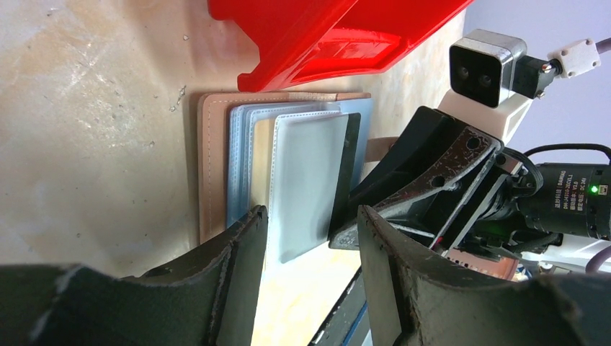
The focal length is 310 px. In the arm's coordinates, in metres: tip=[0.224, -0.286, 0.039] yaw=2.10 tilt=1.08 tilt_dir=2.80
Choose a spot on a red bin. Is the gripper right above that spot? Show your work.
Red bin: pixel (306, 36)
Where the gripper would land: (276, 204)
Gap right in the image ≈ -0.037 m, ignoring height (the point only appears right of the landing spot because of the viewpoint)
Gap up in the image ≈ 0.073 m
Image right, in the arm's axes = (cos(yaw), sin(yaw)) = (cos(2.10), sin(2.10)) = (-0.505, 0.863)
Image up, in the arm's axes = (-sin(yaw), cos(yaw)) = (-0.863, -0.505)
Move = gap right × image right + gap up × image up = -0.037 × (-0.505, 0.863) + 0.073 × (-0.863, -0.505) = (-0.044, -0.069) m
Goal = tip + move = (0.224, -0.286) + (-0.044, -0.069) = (0.180, -0.355) m
Length of the move = √((-0.044)² + (-0.069)²) = 0.082 m
Lined up (within 0.02 m)? 0.082 ≥ 0.02, so no
